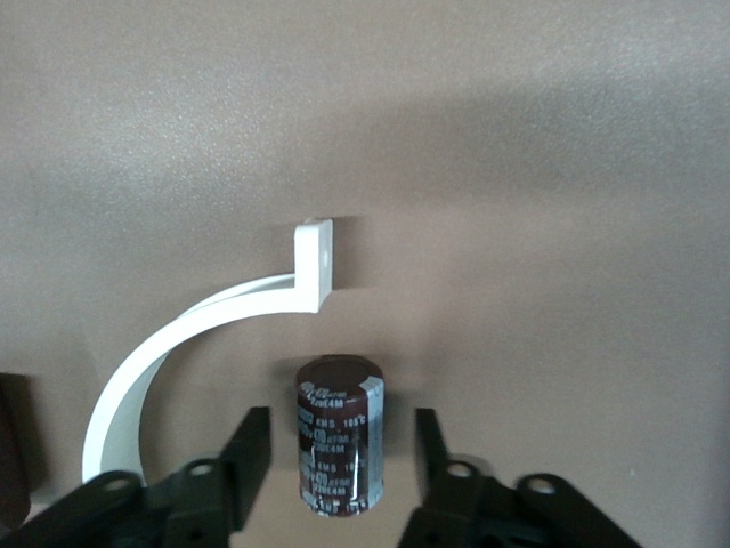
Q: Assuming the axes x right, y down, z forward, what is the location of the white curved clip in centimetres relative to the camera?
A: [-2.0, 0.4, 12.7]
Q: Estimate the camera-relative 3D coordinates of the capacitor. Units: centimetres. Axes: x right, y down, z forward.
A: [-0.9, 3.4, 13.7]
